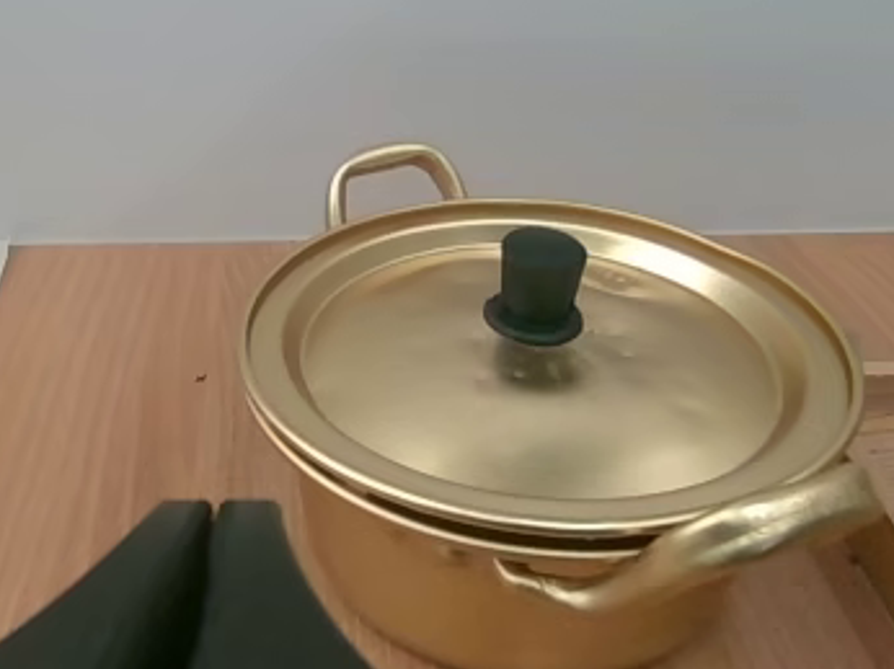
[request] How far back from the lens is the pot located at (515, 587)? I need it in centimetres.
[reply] ~23.0 centimetres.
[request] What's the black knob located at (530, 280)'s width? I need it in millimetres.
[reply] ~21 millimetres.
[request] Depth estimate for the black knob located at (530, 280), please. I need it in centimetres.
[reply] ~26.8 centimetres.
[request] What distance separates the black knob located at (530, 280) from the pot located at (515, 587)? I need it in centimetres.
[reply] ~8.2 centimetres.
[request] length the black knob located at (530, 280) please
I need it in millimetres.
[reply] ~33 millimetres.
